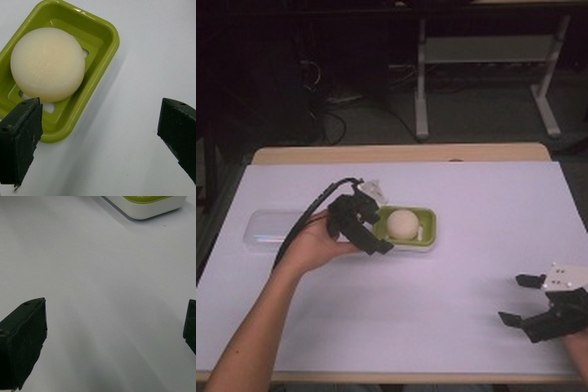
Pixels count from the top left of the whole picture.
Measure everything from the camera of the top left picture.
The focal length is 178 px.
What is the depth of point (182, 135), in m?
0.08
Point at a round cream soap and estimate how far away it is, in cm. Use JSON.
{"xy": [47, 64], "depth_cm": 15.0}
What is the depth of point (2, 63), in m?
0.17
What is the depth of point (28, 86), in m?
0.15
